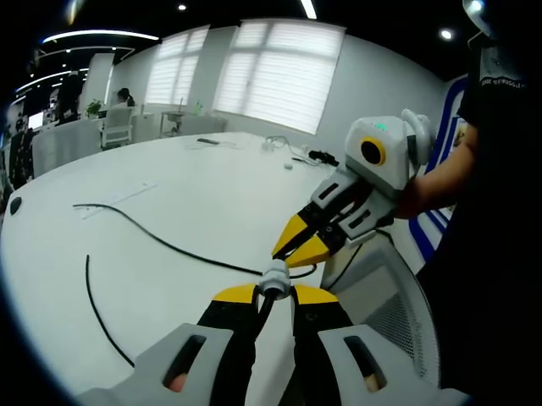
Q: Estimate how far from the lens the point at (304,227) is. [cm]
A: Close to 18.0 cm.
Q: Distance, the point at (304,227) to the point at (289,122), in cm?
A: Estimated: 245.9 cm.
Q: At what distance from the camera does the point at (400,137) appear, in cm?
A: Estimated at 11.4 cm.
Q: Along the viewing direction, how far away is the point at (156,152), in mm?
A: 793 mm from the camera.
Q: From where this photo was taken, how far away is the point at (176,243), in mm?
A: Somewhere near 349 mm.
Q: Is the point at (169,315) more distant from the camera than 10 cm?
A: yes
